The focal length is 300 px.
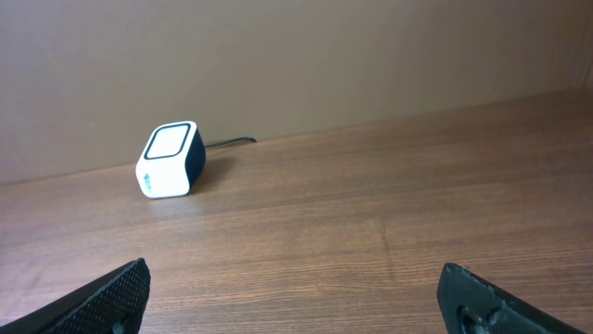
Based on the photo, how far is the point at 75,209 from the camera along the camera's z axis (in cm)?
53.4

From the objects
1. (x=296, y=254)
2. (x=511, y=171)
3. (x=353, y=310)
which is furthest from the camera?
(x=511, y=171)

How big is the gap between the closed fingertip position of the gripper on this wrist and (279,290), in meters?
0.221

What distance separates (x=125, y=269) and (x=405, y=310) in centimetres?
24.1

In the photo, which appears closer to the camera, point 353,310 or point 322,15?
point 353,310

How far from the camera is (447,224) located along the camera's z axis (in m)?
0.328

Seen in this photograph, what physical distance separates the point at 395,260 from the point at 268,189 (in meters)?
0.222

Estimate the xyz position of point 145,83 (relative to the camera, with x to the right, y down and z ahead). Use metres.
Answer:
(-0.289, -0.161, 0.580)

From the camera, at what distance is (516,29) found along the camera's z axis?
1.684 ft

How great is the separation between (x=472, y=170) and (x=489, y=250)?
0.147m

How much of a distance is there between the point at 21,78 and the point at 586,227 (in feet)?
2.950

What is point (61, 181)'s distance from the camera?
661 millimetres

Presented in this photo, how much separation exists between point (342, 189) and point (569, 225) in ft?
0.801

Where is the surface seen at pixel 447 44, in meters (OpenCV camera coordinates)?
(0.274, -0.214, 0.529)

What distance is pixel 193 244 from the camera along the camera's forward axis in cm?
38.5

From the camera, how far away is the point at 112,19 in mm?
524

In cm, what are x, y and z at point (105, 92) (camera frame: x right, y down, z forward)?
(-37.4, -14.6, 59.2)

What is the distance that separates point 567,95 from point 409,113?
0.281 m

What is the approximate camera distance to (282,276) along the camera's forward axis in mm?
312

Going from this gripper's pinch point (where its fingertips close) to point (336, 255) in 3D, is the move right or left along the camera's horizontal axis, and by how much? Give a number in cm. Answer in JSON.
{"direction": "right", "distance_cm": 4.6}

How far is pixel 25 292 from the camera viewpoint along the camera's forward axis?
1.207 feet

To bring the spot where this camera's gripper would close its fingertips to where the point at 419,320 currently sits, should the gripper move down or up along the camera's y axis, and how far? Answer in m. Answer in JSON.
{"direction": "down", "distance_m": 0.092}

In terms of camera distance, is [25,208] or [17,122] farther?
[17,122]

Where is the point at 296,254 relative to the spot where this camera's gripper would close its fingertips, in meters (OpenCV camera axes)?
(0.004, 0.064, 0.240)

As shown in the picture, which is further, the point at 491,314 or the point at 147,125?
the point at 147,125

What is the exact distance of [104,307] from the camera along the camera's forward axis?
0.239ft

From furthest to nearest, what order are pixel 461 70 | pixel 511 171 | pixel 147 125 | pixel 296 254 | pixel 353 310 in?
pixel 147 125 > pixel 461 70 > pixel 511 171 > pixel 296 254 > pixel 353 310
